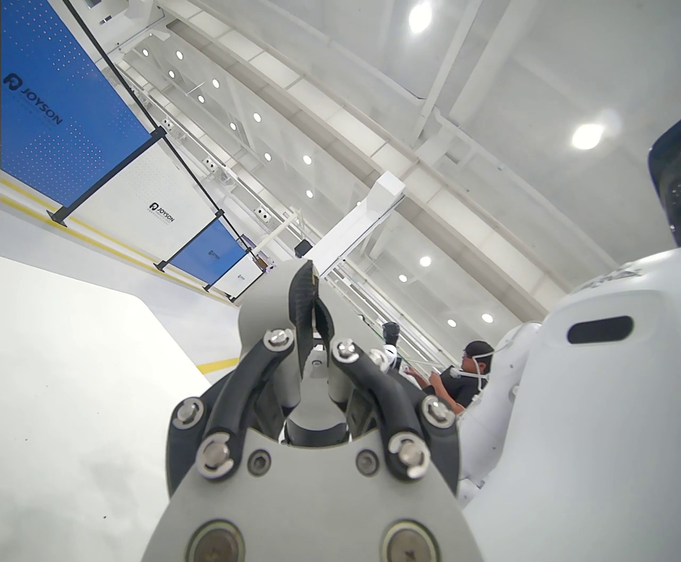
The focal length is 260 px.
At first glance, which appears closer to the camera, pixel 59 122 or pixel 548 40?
pixel 59 122

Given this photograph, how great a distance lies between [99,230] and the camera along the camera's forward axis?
2.336 metres

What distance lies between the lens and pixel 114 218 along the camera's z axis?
235.2 centimetres

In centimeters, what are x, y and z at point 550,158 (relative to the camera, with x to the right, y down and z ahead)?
(375.6, -206.2, 393.2)

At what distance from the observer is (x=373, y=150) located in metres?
5.760

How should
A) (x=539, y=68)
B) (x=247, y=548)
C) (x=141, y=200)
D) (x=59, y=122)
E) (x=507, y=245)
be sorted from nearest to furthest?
(x=247, y=548)
(x=59, y=122)
(x=141, y=200)
(x=539, y=68)
(x=507, y=245)

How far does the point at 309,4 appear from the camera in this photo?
4924 millimetres

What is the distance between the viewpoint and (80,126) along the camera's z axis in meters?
1.536

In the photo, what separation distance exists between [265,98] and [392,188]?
4048 millimetres

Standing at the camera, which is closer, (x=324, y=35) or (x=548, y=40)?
(x=548, y=40)

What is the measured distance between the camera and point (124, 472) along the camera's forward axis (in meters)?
0.282

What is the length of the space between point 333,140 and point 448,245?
3602 millimetres

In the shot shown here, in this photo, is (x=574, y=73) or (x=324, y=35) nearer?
(x=574, y=73)

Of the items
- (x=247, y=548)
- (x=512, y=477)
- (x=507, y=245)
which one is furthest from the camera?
(x=507, y=245)

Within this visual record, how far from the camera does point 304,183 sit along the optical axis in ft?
23.881

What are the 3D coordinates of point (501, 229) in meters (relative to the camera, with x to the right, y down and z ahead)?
(3.797, -1.156, 5.257)

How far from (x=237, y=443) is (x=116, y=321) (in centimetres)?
57.3

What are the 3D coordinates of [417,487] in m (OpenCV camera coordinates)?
(0.024, 0.052, 0.062)

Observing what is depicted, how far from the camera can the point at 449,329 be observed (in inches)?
280.33

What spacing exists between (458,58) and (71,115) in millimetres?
5064

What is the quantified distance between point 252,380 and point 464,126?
19.343ft

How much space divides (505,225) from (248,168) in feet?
22.306

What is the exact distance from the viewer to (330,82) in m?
5.959
